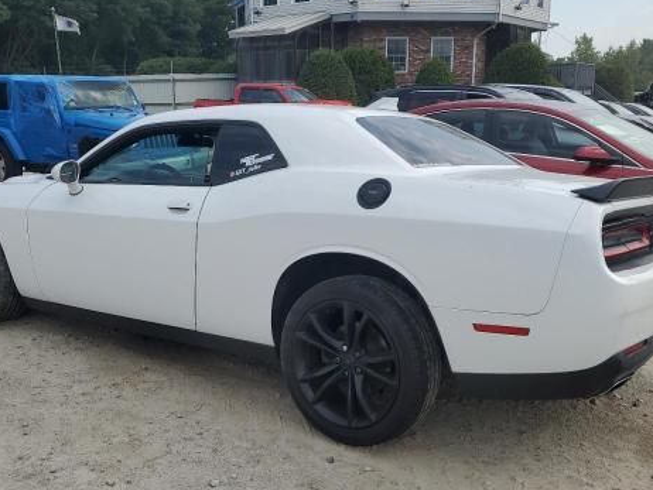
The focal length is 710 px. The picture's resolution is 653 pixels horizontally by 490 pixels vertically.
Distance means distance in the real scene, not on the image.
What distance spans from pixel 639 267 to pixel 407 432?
4.18 feet

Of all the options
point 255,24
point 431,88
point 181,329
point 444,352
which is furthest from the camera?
point 255,24

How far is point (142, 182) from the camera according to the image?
3979mm

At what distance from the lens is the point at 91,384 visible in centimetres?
393

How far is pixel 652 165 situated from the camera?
6002 millimetres

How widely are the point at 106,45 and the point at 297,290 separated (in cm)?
6465

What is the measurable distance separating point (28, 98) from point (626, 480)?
1076 cm

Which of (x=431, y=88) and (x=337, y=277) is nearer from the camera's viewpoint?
(x=337, y=277)

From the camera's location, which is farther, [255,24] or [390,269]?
[255,24]

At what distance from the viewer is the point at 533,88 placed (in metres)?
16.5

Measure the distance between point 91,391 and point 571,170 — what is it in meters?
4.51

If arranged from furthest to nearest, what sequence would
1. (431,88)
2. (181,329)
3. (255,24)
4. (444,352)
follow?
(255,24)
(431,88)
(181,329)
(444,352)

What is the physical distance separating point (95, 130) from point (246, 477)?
28.9 ft

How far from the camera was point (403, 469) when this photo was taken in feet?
10.1

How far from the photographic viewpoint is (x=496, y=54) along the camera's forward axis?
31509 mm

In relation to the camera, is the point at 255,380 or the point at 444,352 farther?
the point at 255,380

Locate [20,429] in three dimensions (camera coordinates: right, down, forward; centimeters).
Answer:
(-149, 90, 339)

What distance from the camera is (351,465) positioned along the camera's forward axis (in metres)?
3.10

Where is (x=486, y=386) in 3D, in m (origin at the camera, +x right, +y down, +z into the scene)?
(0.66, 0.58, 2.92)

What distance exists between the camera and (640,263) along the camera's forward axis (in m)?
3.02

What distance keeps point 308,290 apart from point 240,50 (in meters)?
30.7

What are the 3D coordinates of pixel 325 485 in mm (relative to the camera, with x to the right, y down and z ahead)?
(-4, 1007, 2961)

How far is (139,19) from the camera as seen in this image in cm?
6042
